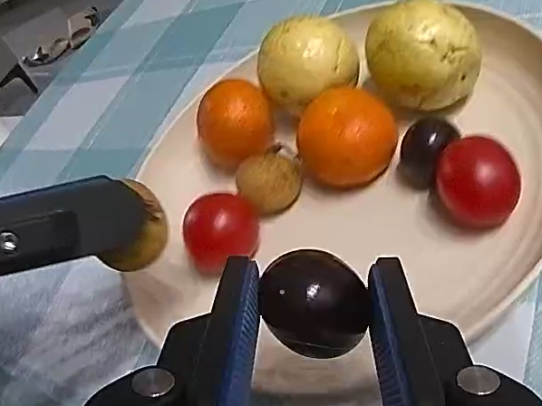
- What does the red tomato at (478, 178) measure across?
- 29 mm.
- What's the camera depth reading for the fruit plate?
- 179 mm.
- what is distance of the red tomato at (478, 178) to the camera
- 177 mm.
